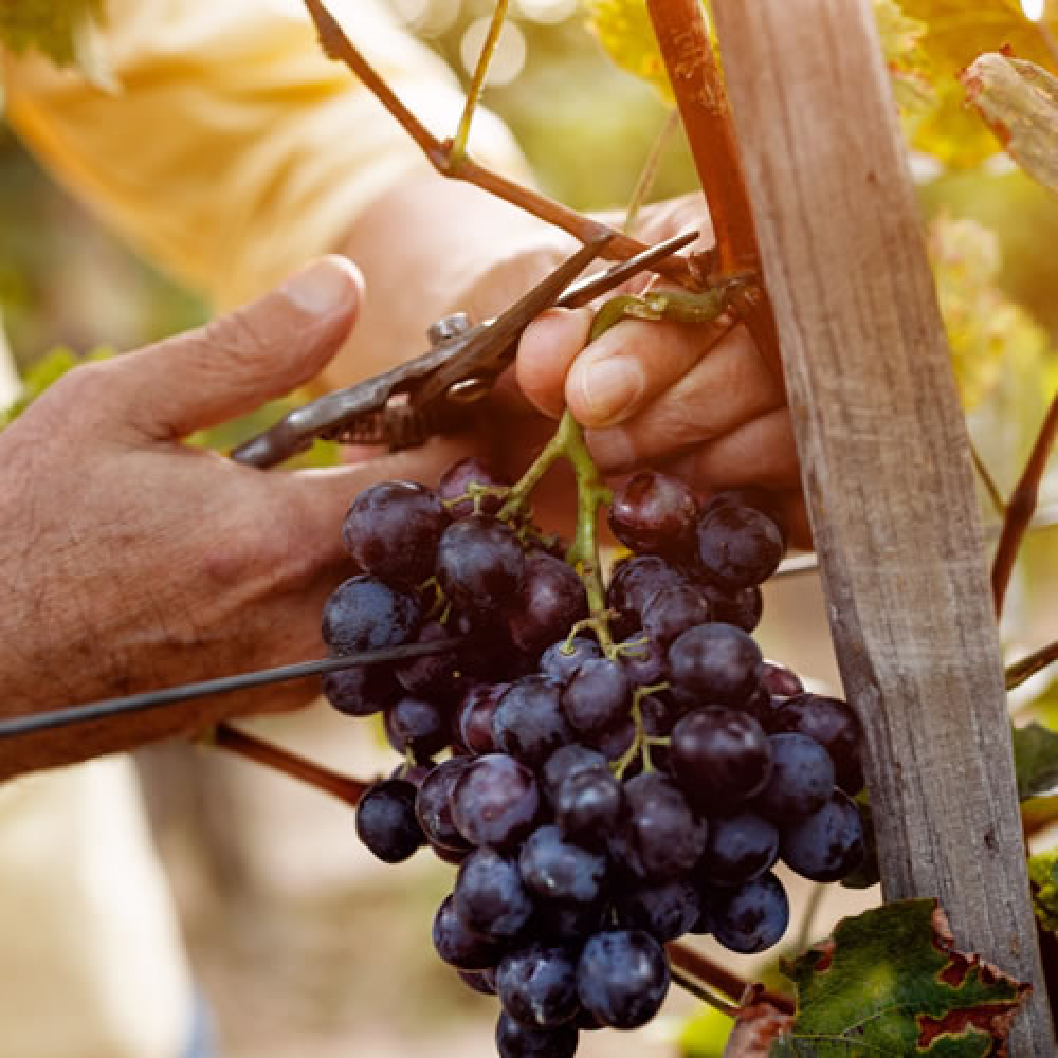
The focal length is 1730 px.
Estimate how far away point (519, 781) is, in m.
0.320
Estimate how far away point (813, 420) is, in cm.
30.8
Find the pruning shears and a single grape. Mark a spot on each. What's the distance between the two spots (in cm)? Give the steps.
Pruning shears: at (443, 367), depth ≈ 37.5 cm
Single grape: at (394, 532), depth ≈ 34.9 cm
Gap across the image ≈ 3.7 cm
Depth gap = 37.5 − 34.9 = 2.6 cm
Total distance = √(gap across the image² + depth gap²) = √(3.7² + 2.6²) = 4.5 cm
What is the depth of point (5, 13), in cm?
49.0
